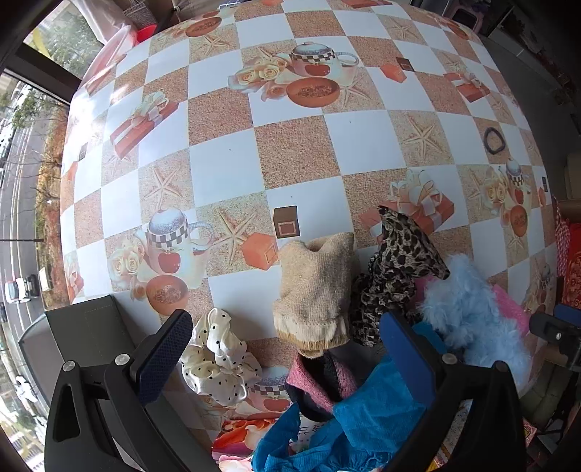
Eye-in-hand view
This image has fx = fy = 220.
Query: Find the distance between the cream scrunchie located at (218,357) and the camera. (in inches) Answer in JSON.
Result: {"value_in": 5.8}
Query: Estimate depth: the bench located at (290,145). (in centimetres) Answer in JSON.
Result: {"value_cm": 18.1}
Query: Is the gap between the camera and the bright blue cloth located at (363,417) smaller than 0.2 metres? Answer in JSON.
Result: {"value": true}
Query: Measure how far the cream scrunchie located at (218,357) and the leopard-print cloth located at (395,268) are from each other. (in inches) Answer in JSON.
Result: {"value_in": 5.7}
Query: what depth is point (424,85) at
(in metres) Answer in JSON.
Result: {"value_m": 0.168}
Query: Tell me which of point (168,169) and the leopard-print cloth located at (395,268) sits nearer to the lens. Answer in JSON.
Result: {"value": "leopard-print cloth located at (395,268)"}
